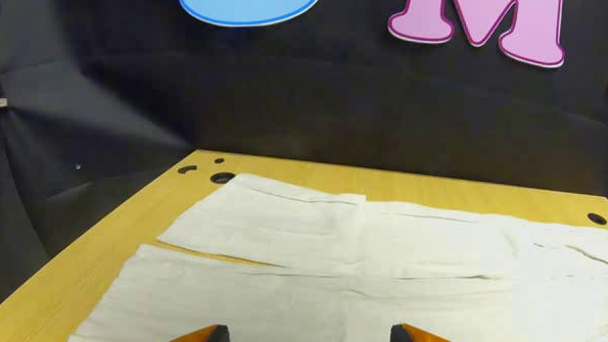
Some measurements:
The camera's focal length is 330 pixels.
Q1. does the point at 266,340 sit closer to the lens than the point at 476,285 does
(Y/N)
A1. Y.

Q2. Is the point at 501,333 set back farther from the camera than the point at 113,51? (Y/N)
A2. N.

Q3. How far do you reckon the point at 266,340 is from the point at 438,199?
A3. 491 mm.

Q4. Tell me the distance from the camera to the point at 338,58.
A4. 606 mm.

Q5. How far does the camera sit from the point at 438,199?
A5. 649 mm.

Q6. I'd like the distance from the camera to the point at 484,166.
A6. 688 mm.

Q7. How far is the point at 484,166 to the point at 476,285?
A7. 400 mm.

